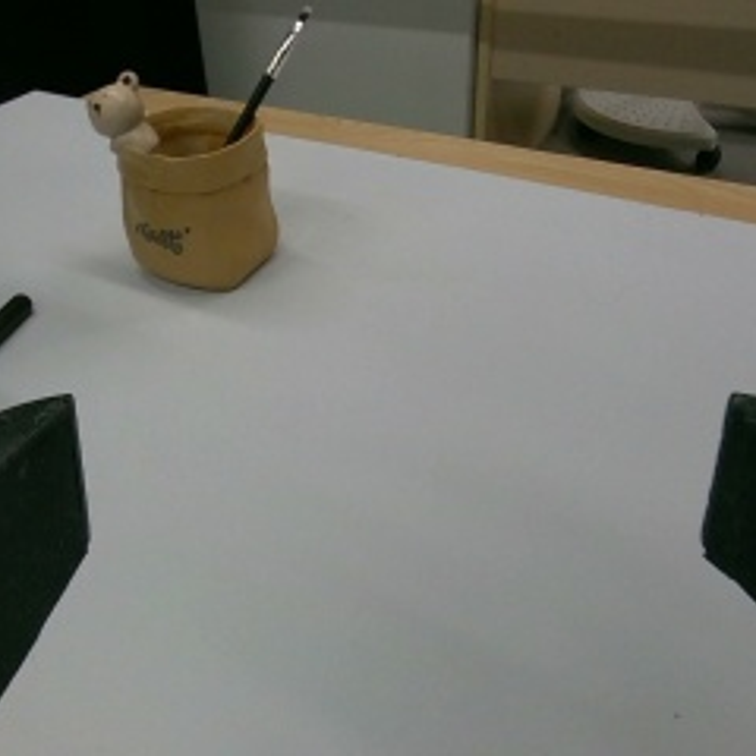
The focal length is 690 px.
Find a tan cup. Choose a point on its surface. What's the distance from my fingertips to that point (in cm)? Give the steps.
Where the fingertips would meet: at (386, 416), depth ≈ 11.2 cm
Tan cup: at (196, 206), depth ≈ 33.9 cm
Forward = object depth - fingertip depth = 33.9 - 11.2 = 22.7 cm
Right of the fingertips ≈ -7.6 cm
Down from the fingertips ≈ -9.1 cm
Distance = √(forward² + right² + down²) = √(22.7² + (-7.6)² + (-9.1)²) = 25.6 cm
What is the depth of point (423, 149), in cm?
54.0
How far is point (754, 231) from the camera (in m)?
0.384
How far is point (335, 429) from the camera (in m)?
0.286
